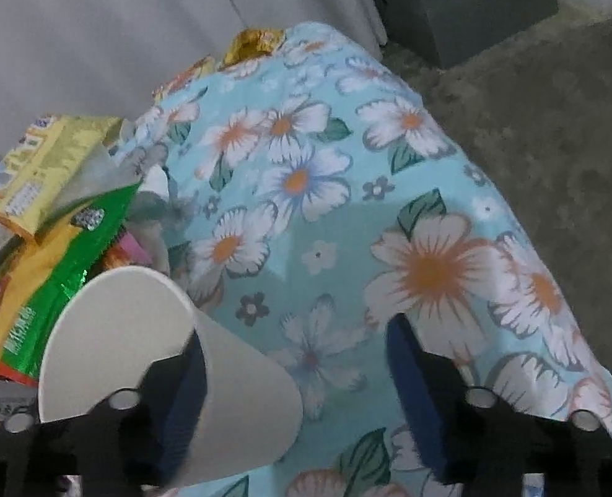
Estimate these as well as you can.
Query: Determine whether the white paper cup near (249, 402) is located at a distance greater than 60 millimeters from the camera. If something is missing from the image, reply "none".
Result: Yes
